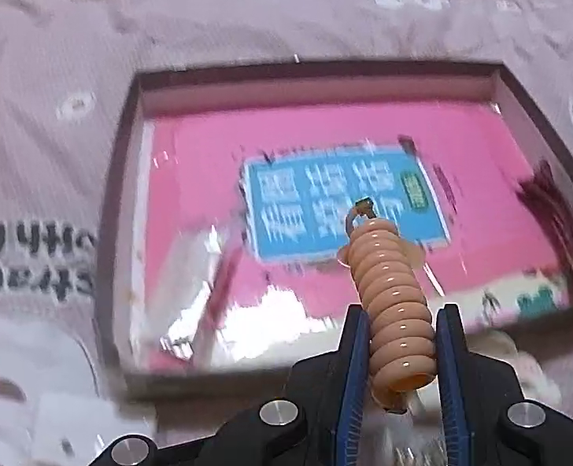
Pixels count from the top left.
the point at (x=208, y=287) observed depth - 24.8cm
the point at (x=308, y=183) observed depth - 31.6cm
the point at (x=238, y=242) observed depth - 28.9cm
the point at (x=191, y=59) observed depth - 39.1cm
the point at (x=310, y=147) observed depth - 33.9cm
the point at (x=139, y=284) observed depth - 27.2cm
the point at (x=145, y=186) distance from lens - 31.6cm
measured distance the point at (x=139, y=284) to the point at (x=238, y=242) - 6.5cm
